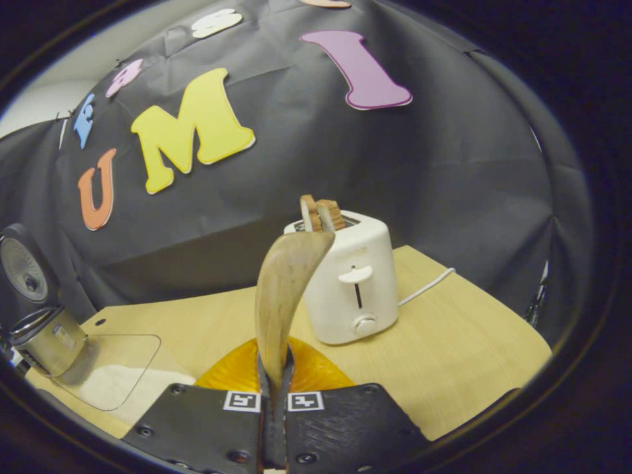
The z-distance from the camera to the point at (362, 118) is 37.9 cm.
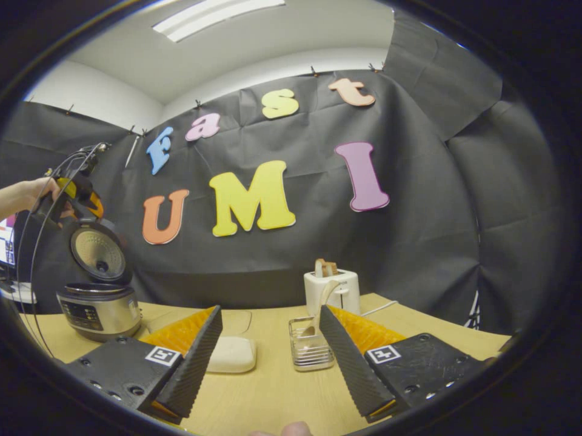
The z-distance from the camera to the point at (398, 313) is 45.2 cm.
